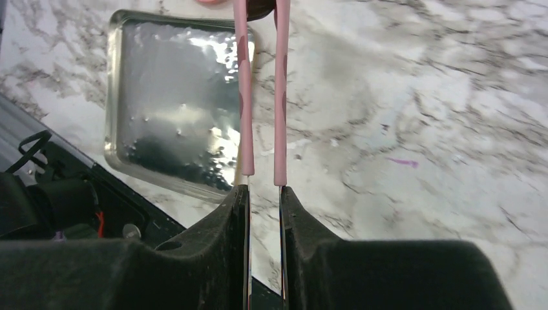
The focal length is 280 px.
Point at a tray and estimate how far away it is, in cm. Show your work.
Location: (172, 132)
Edges: (170, 188), (176, 17)
Span in pixels = √((176 − 170)² + (188 − 17)²) = 171 px
Actual span ≈ 18.9 cm
Distance = focal length × actual span / span in pixels = 280 × 18.9 / 171 = 30.9 cm
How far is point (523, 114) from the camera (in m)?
0.209
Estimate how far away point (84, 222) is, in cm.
36.0
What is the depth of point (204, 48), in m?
0.287
